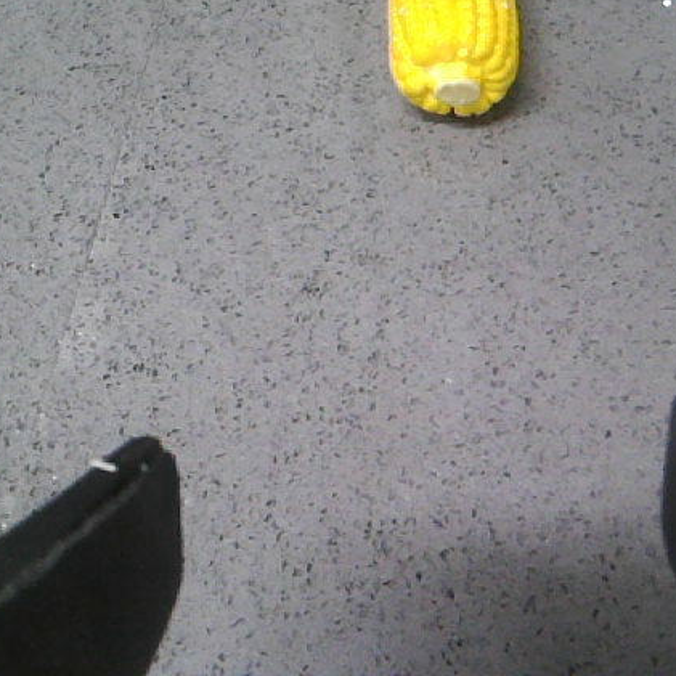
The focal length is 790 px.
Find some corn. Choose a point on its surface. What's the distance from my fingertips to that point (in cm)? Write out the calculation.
Where the fingertips would meet: pixel (431, 488), depth: about 11.7 cm
Corn: pixel (452, 2), depth: about 29.6 cm
Forward = object depth - fingertip depth = 29.6 - 11.7 = 17.9 cm
Right of the fingertips: about 1.2 cm
Down from the fingertips: about -13.3 cm
Total distance = sqrt(forward^2 + right^2 + down^2) = sqrt(17.9^2 + 1.2^2 + (-13.3)^2) = 22.3 cm
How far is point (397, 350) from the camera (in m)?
0.271
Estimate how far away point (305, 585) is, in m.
0.233
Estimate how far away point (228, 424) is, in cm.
25.9
